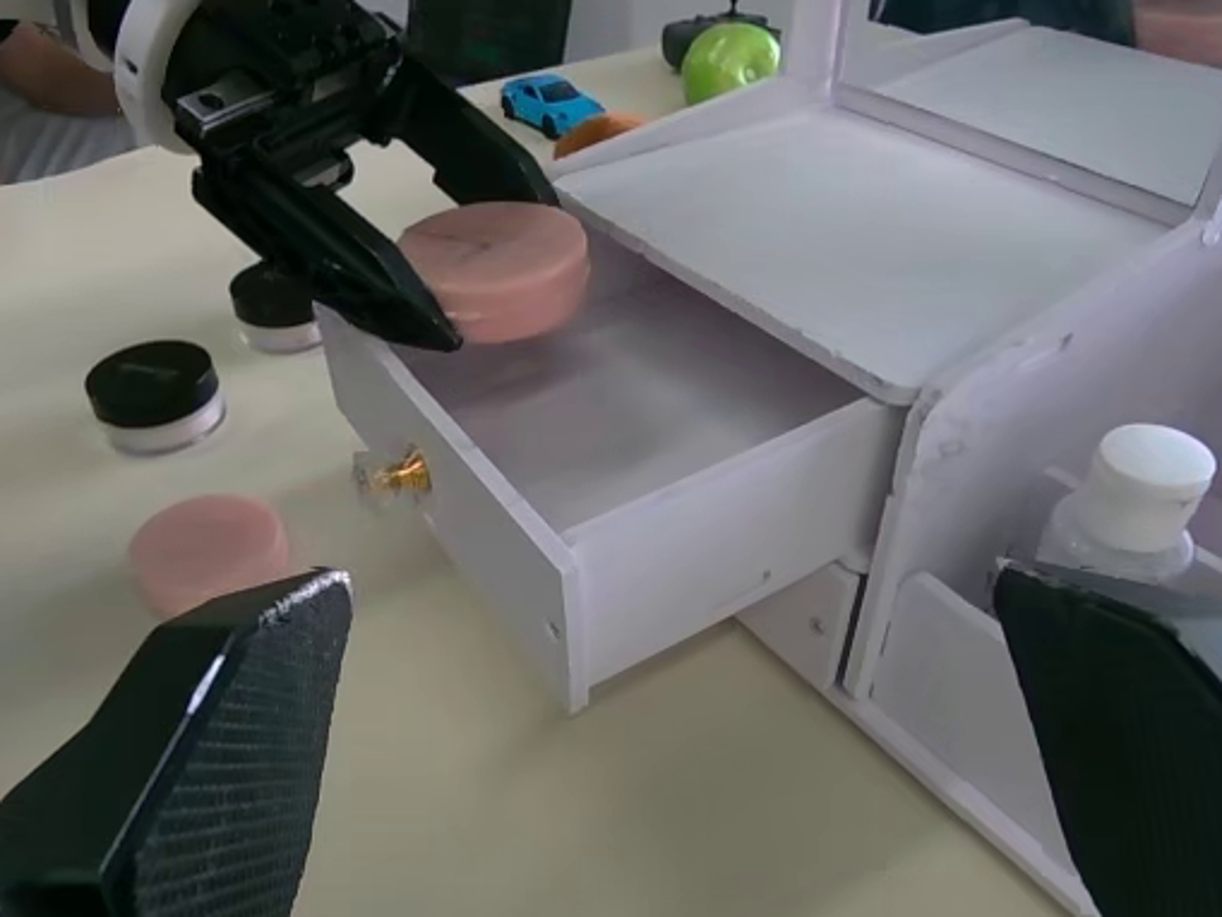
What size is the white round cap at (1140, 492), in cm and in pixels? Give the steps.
Real size ≈ 2.9 cm
Endpoints: (1113, 548), (1172, 430)
Apparent size = sqrt((1172 - 1113)^2 + (548 - 430)^2) = 132 px
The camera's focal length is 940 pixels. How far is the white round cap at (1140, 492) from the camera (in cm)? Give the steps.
Depth = focal length * real size / apparent size = 940 * 2.9 / 132 = 20.7 cm
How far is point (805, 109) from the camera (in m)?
0.352
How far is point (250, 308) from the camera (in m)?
0.450
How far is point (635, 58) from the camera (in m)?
0.829
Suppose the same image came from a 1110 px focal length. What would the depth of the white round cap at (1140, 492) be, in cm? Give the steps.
Depth = focal length * real size / apparent size = 1110 * 2.9 / 132 = 24.4 cm
